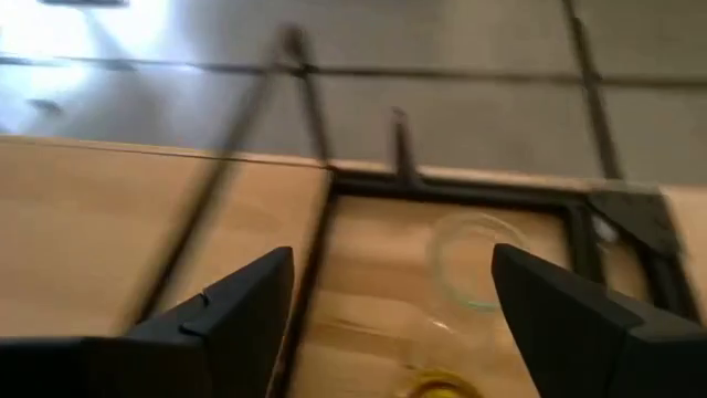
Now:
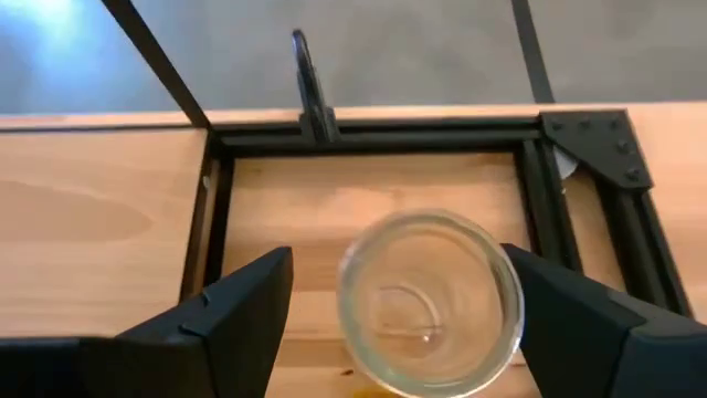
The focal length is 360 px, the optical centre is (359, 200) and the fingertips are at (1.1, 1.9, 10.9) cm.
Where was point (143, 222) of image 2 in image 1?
[279, 226]
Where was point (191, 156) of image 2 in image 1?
[319, 187]
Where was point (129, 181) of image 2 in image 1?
[275, 199]
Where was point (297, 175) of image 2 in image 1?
[388, 212]
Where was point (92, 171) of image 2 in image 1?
[252, 189]
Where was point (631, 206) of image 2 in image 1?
[664, 269]
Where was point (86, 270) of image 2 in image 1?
[238, 252]
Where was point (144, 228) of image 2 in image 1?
[279, 230]
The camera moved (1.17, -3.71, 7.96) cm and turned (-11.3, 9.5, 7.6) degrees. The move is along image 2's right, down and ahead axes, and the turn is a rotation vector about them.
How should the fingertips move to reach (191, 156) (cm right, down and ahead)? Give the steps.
Same point in image 1: (319, 187)
Lens distortion: small
Without the rotation = (319, 187) rotated by (11.3, -9.5, -7.6) degrees = (249, 123)
Disparity in x = 249 - 191 = 58 px
Pixels from centre = 249 - 359 = -110 px
Depth = (focal length · move right - pixels from centre · move ahead) / disparity = (360 · 1.17 - (-110) · 7.96) / 58 = (421.2 - (-875.6)) / 58 = 1296.8 / 58 = 22.4 cm
Right of the camera = (x - centre x) · depth / focal length = (191 - 359) · 22.4 / 360 = -10.5 cm
Down from the camera = (y - centre y) · depth / focal length = (156 - 200) · 22.4 / 360 = -2.7 cm
From the fingertips = (right, down, depth) - fingertips = (-10.5, -2.7, 22.4) - (1.1, 1.9, 10.9) = (-11.6, -4.6, 11.5) cm
Between the fingers? no
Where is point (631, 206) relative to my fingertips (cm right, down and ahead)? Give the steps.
Same point in image 1: (664, 269)
Lens distortion: small
Without the rotation = (664, 269) rotated by (11.3, -9.5, -7.6) degrees = (573, 161)
Disparity in x = 573 - 631 = -58 px
Pixels from centre = 573 - 359 = 214 px
Depth = (focal length · move right - pixels from centre · move ahead) / disparity = (360 · 1.17 - 214 · 7.96) / (-58) = (421.2 - 1703.44) / (-58) = -1282.24 / (-58) = 22.1 cm
Right of the camera ≈ 16.9 cm
Down from the camera ≈ 0.4 cm
From the fingertips = (right, down, depth) - fingertips = (16.9, 0.4, 22.1) - (1.1, 1.9, 10.9) = (15.8, -1.5, 11.2) cm
Between the fingers? no
